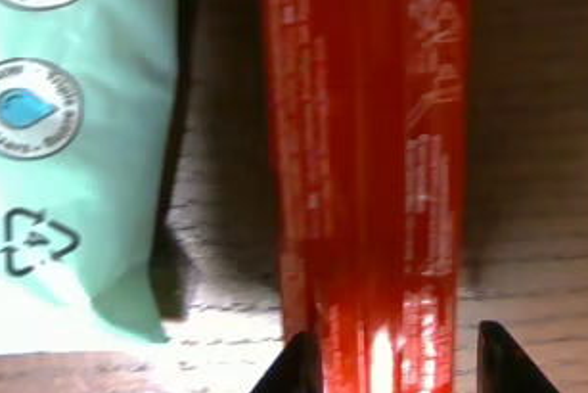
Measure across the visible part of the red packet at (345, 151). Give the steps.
Actual size ≈ 2.6 cm
Edges: (274, 151), (462, 151)
Apparent size = 462 - 274 = 188 px
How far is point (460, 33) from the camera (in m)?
0.082
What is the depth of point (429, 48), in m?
0.081
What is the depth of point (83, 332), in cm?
8.8
